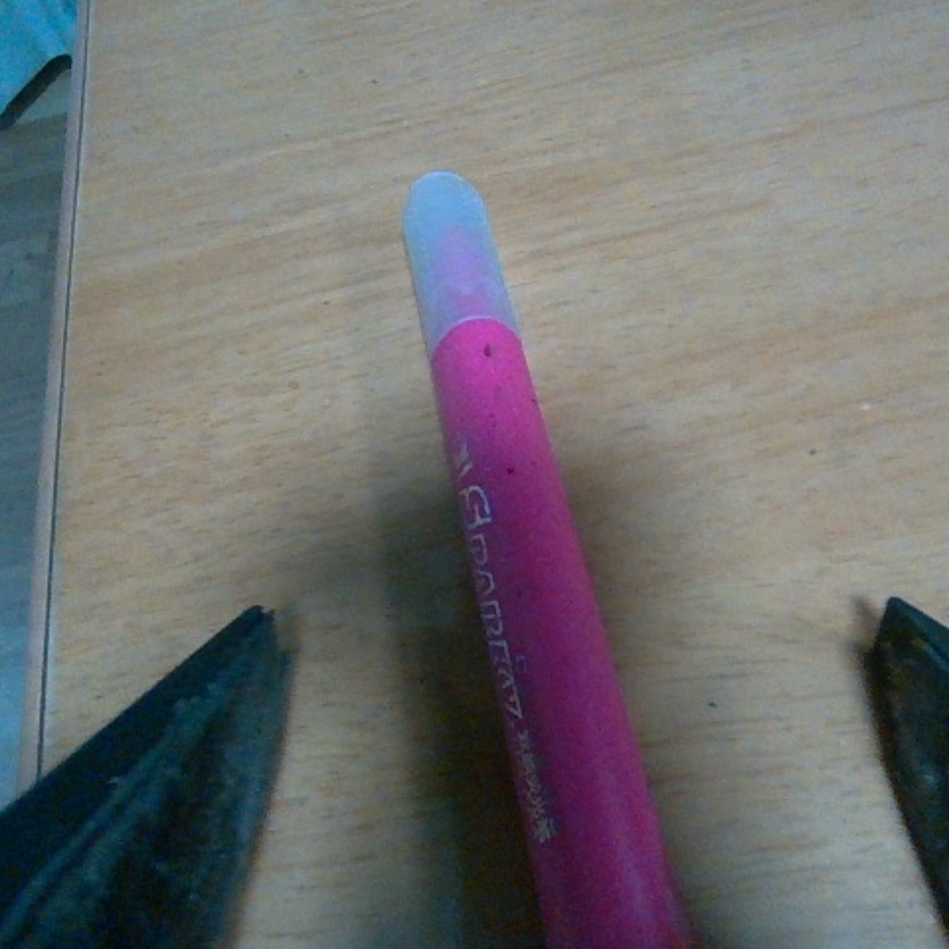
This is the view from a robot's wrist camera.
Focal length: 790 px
What vertical correction in the tool frame aligns the tool tip with the pink marker at pixel 520,592 (mm)? No need to be exact.
Up: 7 mm.
Sideways distance, fingertips to the pink marker at pixel 520,592 (mm)? No need to be exact.
Left: 5 mm.
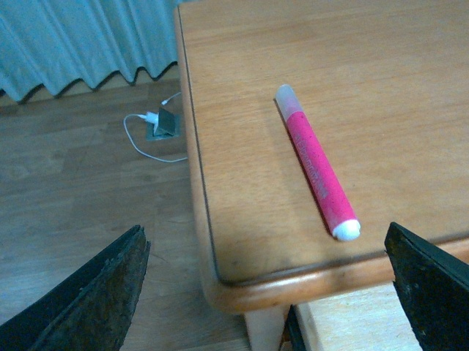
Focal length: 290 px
Sideways distance, fingertips to the pink marker at pixel 316,163 (mm)? No need to be exact.
Right: 43 mm.
